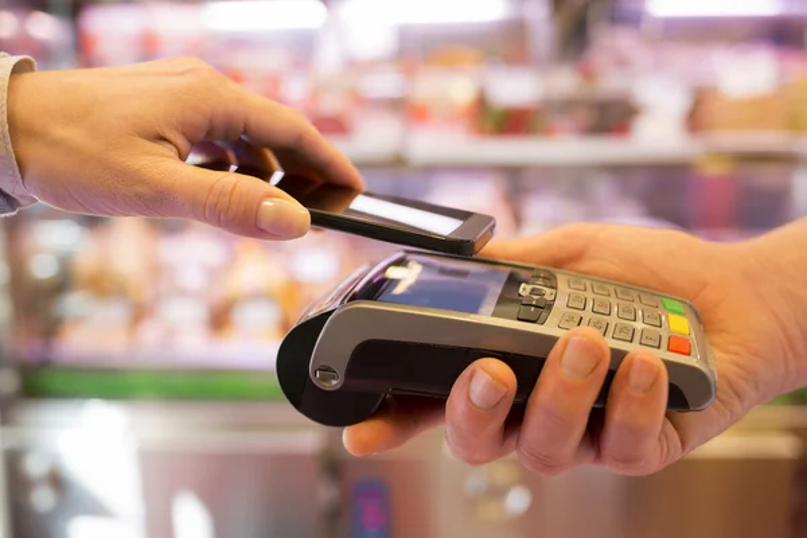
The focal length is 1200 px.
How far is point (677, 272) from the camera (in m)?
0.568
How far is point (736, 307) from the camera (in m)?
0.555
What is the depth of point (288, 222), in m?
0.459
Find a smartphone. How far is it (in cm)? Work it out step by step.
Position in the image: (388, 215)
Opposite edges: (234, 170), (487, 240)
Apparent span = √((487 - 234)² + (240 - 170)²) = 263 px
Real span ≈ 10.4 cm
Distance = focal length × real span / apparent span = 1200 × 10.4 / 263 = 47.5 cm
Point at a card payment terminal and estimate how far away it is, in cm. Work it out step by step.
Position in the image: (467, 328)
Opposite edges: (281, 344), (701, 324)
Apparent span = √((701 - 281)² + (344 - 324)²) = 420 px
Real span ≈ 16.8 cm
Distance = focal length × real span / apparent span = 1200 × 16.8 / 420 = 48.0 cm
